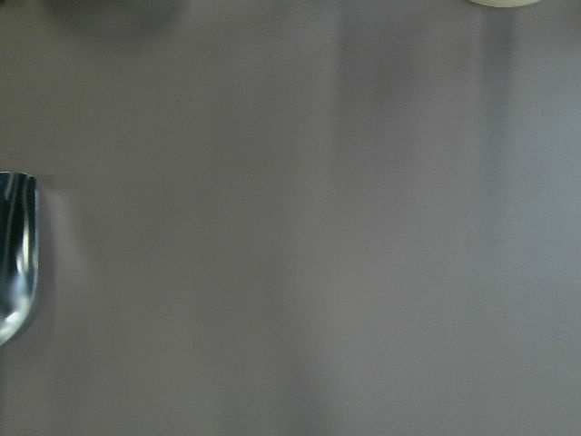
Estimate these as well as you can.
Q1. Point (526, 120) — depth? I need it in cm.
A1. Looks like 33.6 cm.

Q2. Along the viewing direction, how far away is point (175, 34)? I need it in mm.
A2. That's 349 mm.

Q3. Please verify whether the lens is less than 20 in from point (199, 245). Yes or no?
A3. Yes.

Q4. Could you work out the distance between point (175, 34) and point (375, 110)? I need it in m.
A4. Roughly 0.177 m.

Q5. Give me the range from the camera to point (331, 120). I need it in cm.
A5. The depth is 34.5 cm.

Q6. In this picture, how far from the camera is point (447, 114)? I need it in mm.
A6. Approximately 339 mm.

